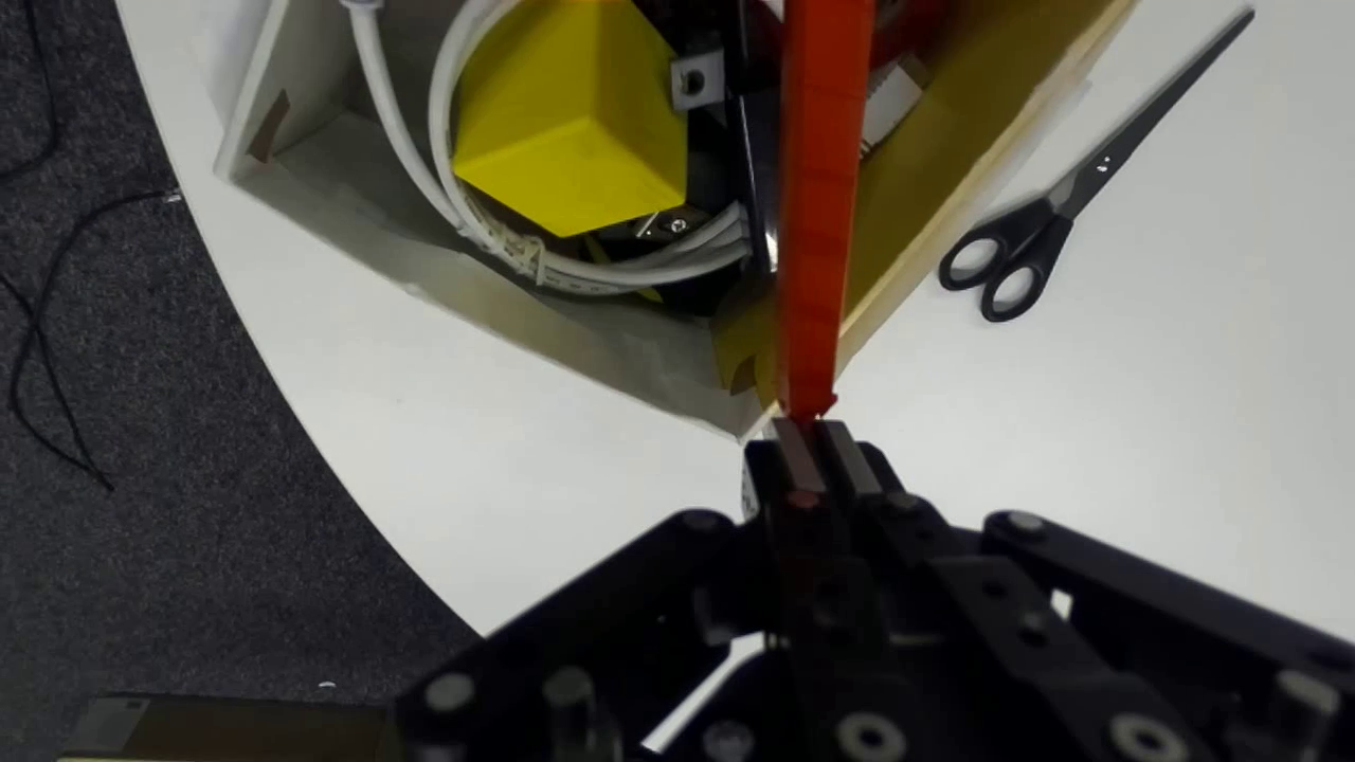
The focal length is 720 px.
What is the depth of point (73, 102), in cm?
94.6
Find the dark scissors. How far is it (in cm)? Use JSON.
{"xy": [1023, 236], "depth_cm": 31.8}
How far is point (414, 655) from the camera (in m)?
1.573
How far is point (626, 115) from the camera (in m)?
0.193
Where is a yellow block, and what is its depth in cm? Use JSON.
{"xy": [572, 130], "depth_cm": 18.4}
